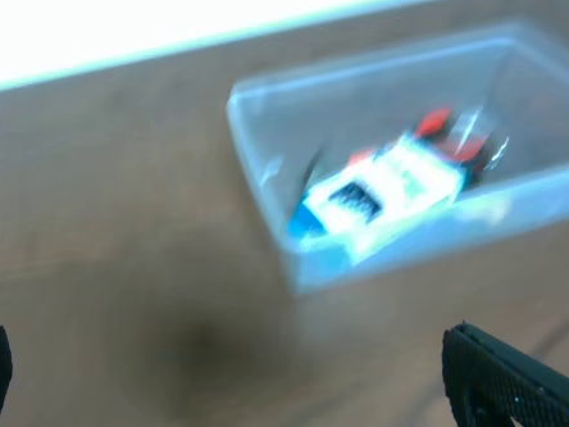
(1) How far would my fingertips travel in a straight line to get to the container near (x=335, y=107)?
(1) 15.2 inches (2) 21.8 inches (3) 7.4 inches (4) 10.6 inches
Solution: (1)
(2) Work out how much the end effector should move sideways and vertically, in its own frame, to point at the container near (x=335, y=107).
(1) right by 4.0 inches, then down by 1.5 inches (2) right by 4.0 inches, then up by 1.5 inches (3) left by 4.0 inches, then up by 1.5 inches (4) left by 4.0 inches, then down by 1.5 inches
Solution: (1)
